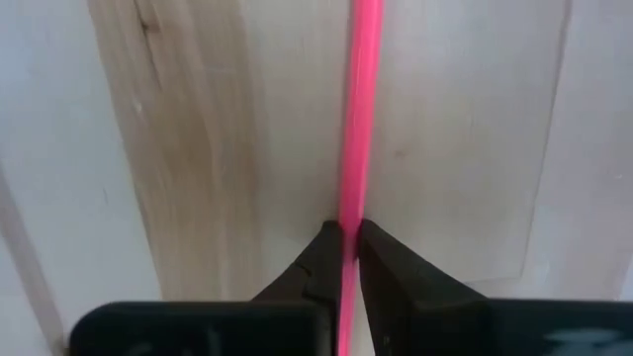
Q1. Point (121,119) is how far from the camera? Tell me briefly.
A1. That's 7.4 cm.

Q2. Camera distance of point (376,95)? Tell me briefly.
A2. I'd say 8.0 cm.

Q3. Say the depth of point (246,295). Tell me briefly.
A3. Point (246,295) sits about 9.8 cm away.

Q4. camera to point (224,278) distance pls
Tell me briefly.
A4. About 9.5 cm.

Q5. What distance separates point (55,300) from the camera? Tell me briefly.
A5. It's about 8.9 cm away.

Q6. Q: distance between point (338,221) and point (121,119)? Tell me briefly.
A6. Just about 6.0 cm.

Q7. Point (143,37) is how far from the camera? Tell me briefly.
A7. Roughly 6.8 cm from the viewpoint.

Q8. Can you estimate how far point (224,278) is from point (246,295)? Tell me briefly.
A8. Roughly 0.9 cm in a straight line.

